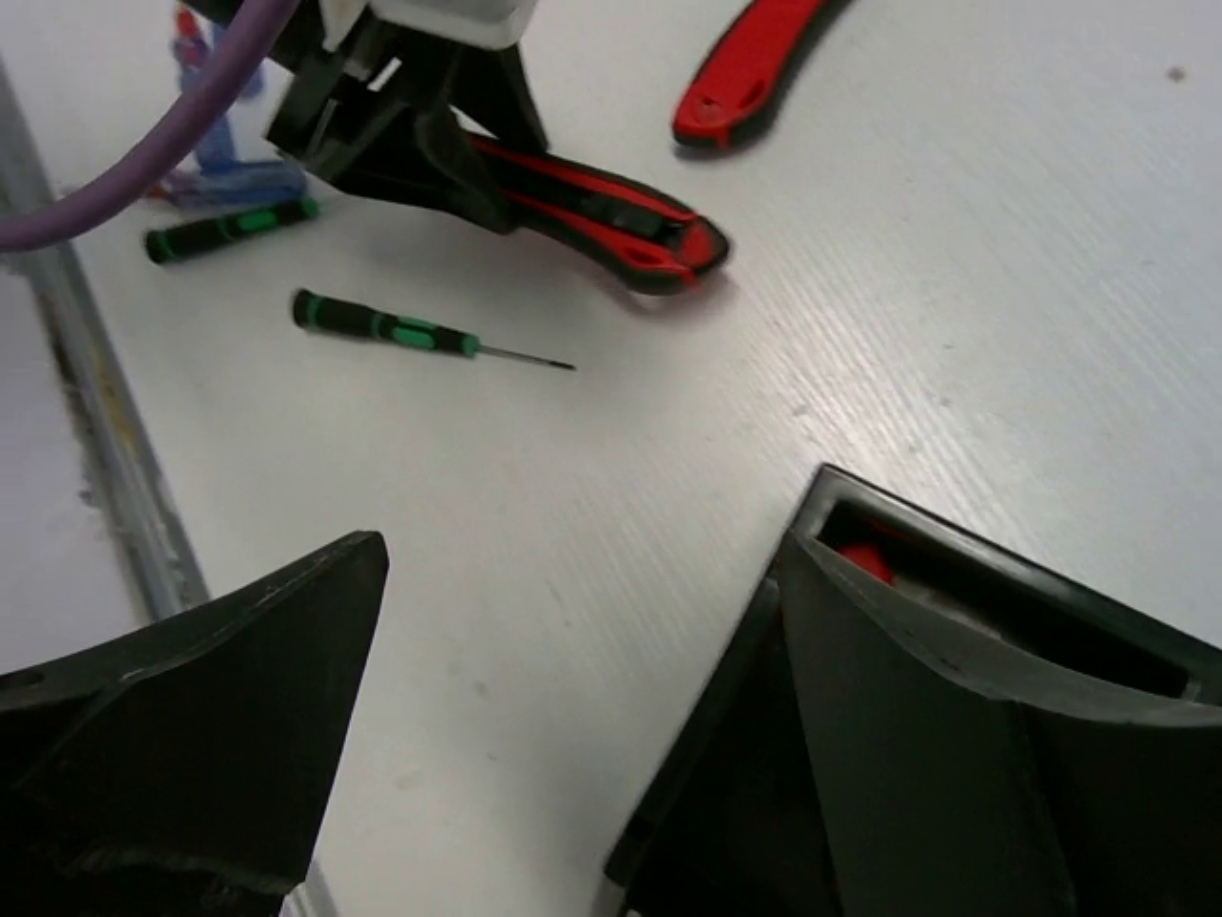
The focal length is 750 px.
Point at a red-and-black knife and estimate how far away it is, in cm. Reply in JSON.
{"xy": [728, 109], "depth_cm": 31.6}
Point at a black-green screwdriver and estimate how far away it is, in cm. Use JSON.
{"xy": [316, 314], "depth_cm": 36.3}
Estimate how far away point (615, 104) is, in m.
0.354
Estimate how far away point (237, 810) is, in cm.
9.2
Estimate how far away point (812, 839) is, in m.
0.277
